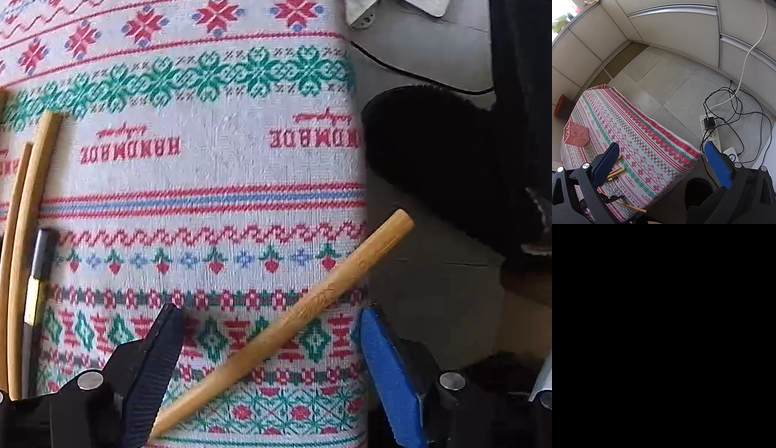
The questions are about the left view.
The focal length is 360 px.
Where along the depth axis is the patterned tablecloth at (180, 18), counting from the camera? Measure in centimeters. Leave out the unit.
11.2
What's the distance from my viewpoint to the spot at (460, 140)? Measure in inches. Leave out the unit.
11.5
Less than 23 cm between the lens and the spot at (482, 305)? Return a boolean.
false
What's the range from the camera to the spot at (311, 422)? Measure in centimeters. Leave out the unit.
11.8
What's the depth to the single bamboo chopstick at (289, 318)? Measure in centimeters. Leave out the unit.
11.2
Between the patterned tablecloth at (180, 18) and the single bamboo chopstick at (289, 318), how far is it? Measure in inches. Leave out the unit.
4.4
